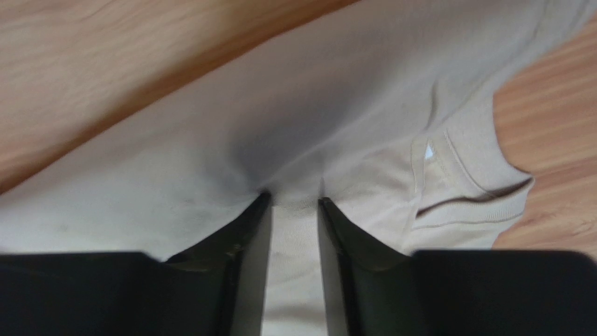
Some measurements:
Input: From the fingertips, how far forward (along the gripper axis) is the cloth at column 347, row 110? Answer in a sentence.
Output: In the pointing direction, the distance still to close between the jaws and the cloth at column 347, row 110 is 1.5 centimeters.
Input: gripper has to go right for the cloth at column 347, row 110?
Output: Yes
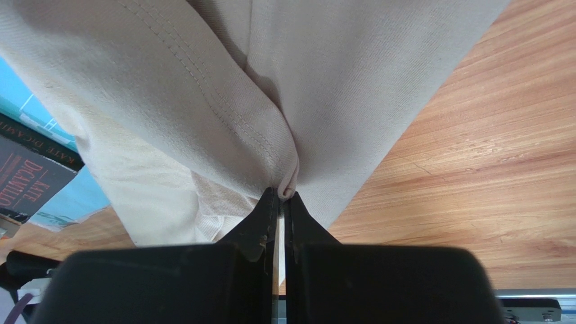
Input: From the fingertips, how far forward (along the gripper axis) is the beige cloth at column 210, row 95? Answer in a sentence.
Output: In the pointing direction, the distance still to close between the jaws and the beige cloth at column 210, row 95 is 2.8 centimeters.
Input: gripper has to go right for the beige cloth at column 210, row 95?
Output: No
